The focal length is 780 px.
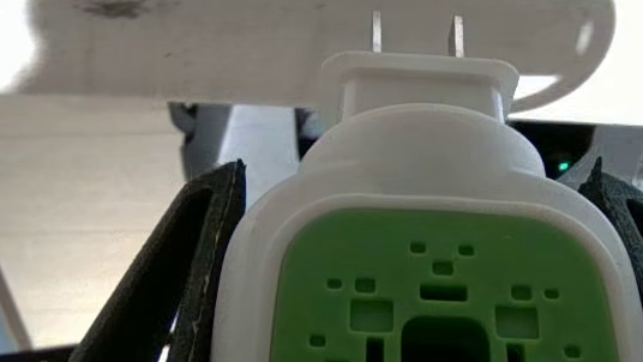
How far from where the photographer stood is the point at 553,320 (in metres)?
0.089

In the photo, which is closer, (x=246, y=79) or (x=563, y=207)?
(x=563, y=207)

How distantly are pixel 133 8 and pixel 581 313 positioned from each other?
143 millimetres

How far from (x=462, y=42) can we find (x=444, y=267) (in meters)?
0.119

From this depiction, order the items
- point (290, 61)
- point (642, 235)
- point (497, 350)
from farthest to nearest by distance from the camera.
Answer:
point (290, 61)
point (642, 235)
point (497, 350)

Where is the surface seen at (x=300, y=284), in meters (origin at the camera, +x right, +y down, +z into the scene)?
(-0.002, 0.012, 0.090)

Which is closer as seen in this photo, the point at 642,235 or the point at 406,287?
the point at 406,287

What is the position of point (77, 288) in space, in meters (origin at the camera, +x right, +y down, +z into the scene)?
(-0.424, 0.188, 1.362)

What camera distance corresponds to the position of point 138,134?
1137 mm

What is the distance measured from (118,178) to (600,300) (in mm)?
1151

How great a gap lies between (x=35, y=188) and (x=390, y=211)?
120.0cm

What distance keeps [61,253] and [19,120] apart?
27.7cm

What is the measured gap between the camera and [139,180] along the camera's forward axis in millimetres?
1193

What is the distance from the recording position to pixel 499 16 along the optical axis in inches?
7.76

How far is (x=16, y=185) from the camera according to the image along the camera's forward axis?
120.6 cm

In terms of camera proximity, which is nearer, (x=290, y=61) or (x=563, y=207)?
(x=563, y=207)

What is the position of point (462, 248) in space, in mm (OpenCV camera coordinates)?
(17, 8, 93)

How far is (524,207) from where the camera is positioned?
96 millimetres

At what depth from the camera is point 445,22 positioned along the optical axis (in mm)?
199

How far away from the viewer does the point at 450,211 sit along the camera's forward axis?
96 millimetres

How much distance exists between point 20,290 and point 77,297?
96 millimetres

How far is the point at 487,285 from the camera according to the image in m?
0.091

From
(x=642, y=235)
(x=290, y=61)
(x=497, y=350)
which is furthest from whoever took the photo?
(x=290, y=61)
